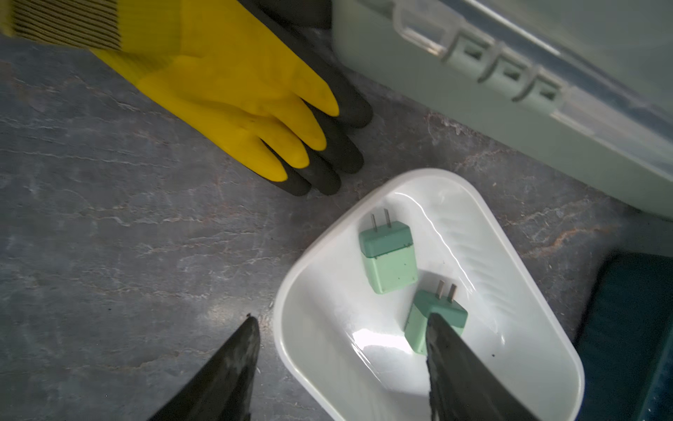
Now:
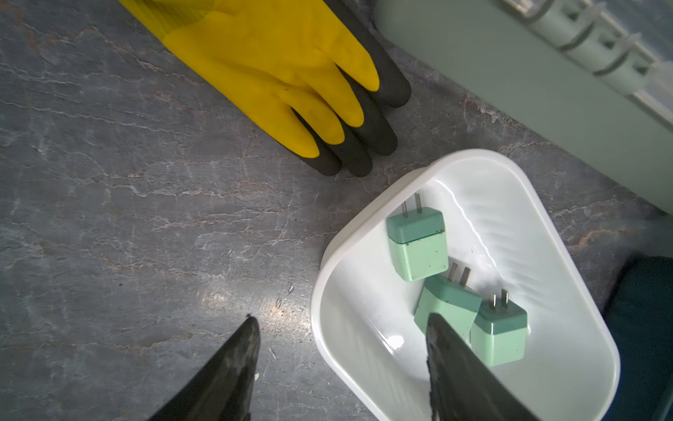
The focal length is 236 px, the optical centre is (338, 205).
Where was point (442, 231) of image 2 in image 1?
[409, 244]
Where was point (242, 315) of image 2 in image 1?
[225, 332]
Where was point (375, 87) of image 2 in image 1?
[336, 113]
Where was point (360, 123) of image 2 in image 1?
[323, 147]
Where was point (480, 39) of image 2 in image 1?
[420, 67]
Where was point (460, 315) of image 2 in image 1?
hidden
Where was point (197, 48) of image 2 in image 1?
[167, 89]
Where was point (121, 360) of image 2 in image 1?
[112, 381]
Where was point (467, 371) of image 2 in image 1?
on the gripper
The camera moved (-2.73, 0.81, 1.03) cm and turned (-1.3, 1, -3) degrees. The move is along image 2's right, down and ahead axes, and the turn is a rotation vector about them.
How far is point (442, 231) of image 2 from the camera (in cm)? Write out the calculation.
In image 1: (409, 244)
Lens distortion: small
Corrected for the turn = (409, 244) rotated by (1.3, -1, 3) degrees = (402, 242)
Parallax in x = 402 - 442 = -40 px
Pixels from centre = 402 - 338 = 64 px
Depth = (focal length · move right - pixels from centre · move ahead) / parallax = (236 · (-2.73) - 64 · 1.03) / (-40) = (-644.28 - 65.92) / (-40) = -710.2 / (-40) = 17.8 cm
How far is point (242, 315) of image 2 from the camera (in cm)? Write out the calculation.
In image 1: (225, 332)
Lens distortion: small, but non-square pixels can throw off triangulation
Depth ≈ 19.3 cm
